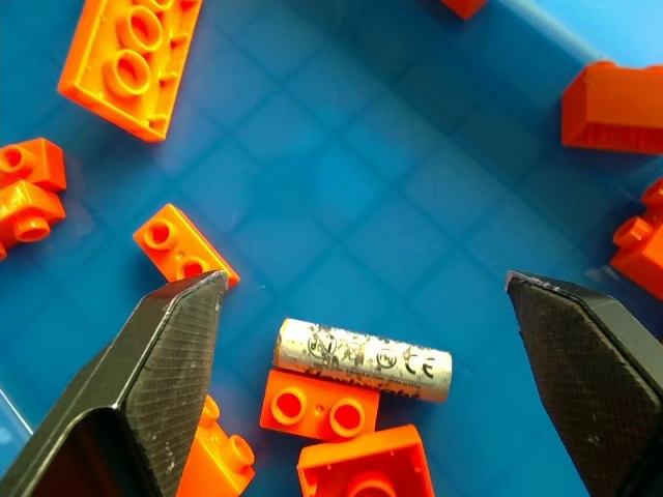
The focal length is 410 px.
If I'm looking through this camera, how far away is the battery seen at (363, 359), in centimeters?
11.4 centimeters

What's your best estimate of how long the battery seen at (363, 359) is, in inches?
1.9 inches

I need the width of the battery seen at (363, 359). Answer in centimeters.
1.4 centimeters

